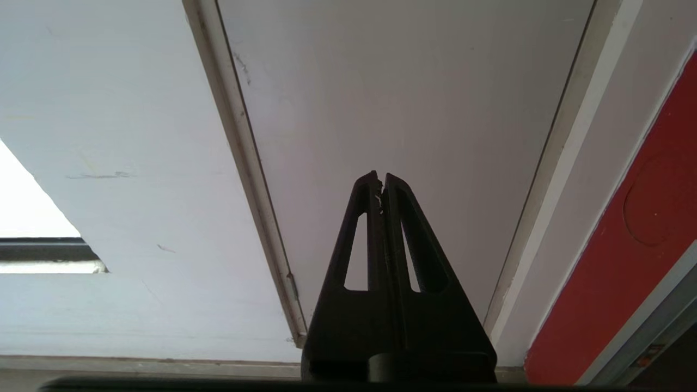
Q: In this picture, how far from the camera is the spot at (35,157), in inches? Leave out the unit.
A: 24.7
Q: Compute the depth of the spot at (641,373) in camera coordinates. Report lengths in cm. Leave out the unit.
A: 64.5
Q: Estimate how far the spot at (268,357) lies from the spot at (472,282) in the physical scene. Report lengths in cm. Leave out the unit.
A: 67.5
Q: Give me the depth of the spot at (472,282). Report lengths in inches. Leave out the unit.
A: 33.2
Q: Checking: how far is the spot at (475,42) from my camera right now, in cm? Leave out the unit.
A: 49.2
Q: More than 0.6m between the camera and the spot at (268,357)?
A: yes
